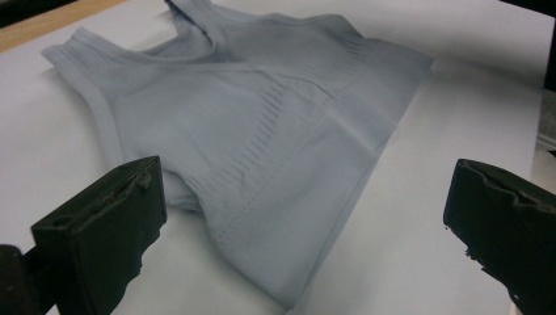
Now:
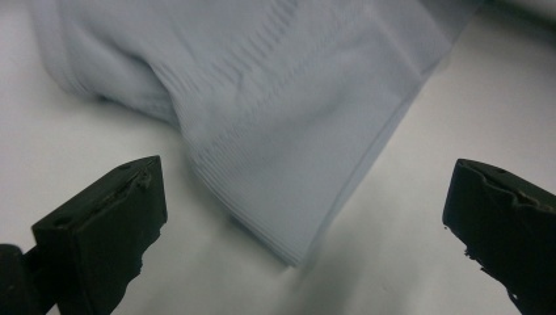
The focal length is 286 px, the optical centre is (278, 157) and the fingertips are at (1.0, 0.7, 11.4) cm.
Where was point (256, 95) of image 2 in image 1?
[254, 187]
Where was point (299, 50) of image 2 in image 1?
[281, 149]
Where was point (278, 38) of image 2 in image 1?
[266, 143]
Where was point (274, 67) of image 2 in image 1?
[265, 165]
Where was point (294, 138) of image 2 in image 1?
[284, 214]
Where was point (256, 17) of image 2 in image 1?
[249, 130]
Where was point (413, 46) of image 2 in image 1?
[366, 130]
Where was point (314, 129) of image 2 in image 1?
[297, 205]
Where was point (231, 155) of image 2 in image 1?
[241, 233]
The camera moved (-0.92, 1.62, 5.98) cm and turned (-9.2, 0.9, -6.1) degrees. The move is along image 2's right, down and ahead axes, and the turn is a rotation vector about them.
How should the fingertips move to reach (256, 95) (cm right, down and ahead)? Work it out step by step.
Same point in image 1: (254, 187)
Lens distortion: small
Without the rotation = (254, 187) rotated by (9.2, -0.9, 6.1) degrees = (249, 138)
Shift in y = 138 - 95 = 43 px
Pixels from centre = 138 - 157 = -19 px
Depth = (focal length * move down - pixels from centre * move ahead) / shift = (286 * 1.62 - (-19) * 5.98) / 43 = (463.32 - (-113.62)) / 43 = 576.94 / 43 = 13.4 cm
Right of the camera = (x - centre x) * depth / focal length = (256 - 278) * 13.4 / 286 = -1.0 cm
Down from the camera = (y - centre y) * depth / focal length = (95 - 157) * 13.4 / 286 = -2.9 cm
Offset = (right, down, depth) - fingertips = (-1.0, -2.9, 13.4) - (1.0, 0.7, 11.4) = (-2.0, -3.6, 2.0) cm
Between the fingers? no
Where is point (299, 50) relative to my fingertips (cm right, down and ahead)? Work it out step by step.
Same point in image 1: (281, 149)
Lens distortion: small
Without the rotation = (281, 149) rotated by (9.2, -0.9, 6.1) degrees = (280, 103)
Shift in y = 103 - 50 = 53 px
Pixels from centre = 103 - 157 = -54 px
Depth = (focal length * move down - pixels from centre * move ahead) / shift = (286 * 1.62 - (-54) * 5.98) / 53 = (463.32 - (-322.92)) / 53 = 786.24 / 53 = 14.8 cm
Right of the camera = (x - centre x) * depth / focal length = (299 - 278) * 14.8 / 286 = 1.1 cm
Down from the camera = (y - centre y) * depth / focal length = (50 - 157) * 14.8 / 286 = -5.5 cm
Offset = (right, down, depth) - fingertips = (1.1, -5.5, 14.8) - (1.0, 0.7, 11.4) = (0.1, -6.2, 3.4) cm
Between the fingers? no
